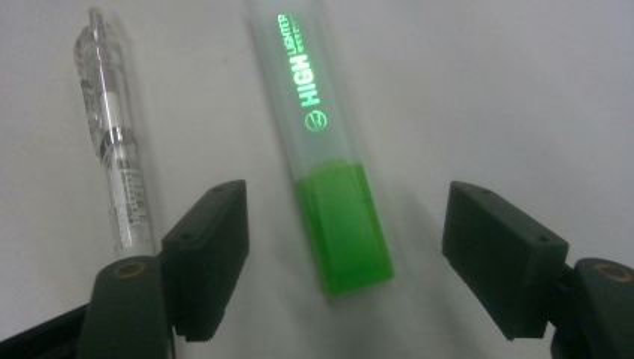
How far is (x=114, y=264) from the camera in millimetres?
63

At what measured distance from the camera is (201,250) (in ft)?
0.205

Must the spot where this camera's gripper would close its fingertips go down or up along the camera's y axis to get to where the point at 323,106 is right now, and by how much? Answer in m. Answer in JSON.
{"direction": "up", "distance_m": 0.031}

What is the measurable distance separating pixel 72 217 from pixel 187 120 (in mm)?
56

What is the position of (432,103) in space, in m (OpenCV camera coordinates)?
(0.046, -0.030, 0.127)

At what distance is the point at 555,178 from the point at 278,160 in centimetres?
10.5

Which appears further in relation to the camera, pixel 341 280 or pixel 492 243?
pixel 341 280

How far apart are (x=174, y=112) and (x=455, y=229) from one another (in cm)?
10.9

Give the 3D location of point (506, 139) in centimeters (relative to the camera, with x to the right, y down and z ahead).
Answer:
(7.3, -1.5, 12.4)

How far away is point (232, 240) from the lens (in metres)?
0.081

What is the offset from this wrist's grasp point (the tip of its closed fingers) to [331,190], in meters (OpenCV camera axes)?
(-0.004, -0.003, -0.006)

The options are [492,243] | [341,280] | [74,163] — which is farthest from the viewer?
[74,163]

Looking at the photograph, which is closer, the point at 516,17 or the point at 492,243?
the point at 492,243

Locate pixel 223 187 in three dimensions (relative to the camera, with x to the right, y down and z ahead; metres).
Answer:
(-0.025, 0.002, 0.087)

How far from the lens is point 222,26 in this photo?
0.134 metres

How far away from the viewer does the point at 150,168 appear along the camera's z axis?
123mm

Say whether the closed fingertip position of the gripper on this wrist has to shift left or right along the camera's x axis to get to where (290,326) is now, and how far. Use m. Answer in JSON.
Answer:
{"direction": "left", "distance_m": 0.018}

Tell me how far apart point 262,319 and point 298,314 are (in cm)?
1.3

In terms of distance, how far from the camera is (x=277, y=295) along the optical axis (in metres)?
0.115

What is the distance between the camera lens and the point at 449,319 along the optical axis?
11.3 cm

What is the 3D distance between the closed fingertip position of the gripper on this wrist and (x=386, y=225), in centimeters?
2.1

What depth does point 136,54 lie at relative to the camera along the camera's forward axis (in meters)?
0.132

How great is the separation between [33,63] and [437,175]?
167mm

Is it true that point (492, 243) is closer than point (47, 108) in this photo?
Yes

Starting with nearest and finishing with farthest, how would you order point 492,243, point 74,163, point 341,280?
point 492,243
point 341,280
point 74,163

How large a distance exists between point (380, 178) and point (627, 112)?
10.0cm

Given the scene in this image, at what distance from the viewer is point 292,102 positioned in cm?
11.4
